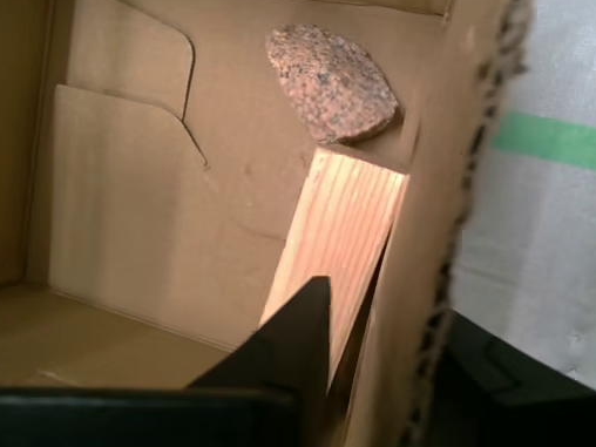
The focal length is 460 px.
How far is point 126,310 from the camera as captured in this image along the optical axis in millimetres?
280

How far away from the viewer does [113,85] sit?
26.4 cm

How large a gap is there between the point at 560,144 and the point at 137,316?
248 millimetres

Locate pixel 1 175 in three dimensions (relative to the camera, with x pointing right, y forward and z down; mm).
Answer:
(-170, 268, -28)

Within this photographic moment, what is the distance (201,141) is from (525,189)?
17.0 centimetres

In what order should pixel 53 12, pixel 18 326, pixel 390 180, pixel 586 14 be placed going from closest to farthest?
pixel 390 180, pixel 586 14, pixel 18 326, pixel 53 12

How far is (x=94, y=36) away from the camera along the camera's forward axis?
264 millimetres

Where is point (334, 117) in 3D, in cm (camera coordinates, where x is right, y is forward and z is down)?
(1.7, 20.5, -4.8)

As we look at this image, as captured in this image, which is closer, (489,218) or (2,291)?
(489,218)

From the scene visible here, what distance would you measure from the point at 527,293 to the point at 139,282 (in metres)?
0.215

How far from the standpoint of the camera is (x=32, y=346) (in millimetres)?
233

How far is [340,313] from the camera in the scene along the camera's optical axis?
0.578ft

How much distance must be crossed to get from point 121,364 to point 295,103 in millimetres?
154

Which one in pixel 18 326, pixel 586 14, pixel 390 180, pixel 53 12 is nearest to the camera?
pixel 390 180

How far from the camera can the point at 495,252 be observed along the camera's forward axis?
0.726 feet

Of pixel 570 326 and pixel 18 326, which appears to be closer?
pixel 570 326

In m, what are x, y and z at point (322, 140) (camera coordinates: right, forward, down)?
(0.011, 0.209, -0.038)

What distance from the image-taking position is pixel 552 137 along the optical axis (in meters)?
0.207

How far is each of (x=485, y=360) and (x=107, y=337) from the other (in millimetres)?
234

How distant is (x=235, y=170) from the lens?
0.818 ft

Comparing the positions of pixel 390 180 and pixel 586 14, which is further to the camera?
pixel 586 14

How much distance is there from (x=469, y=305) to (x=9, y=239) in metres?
0.270

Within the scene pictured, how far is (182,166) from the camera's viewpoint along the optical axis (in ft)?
0.845
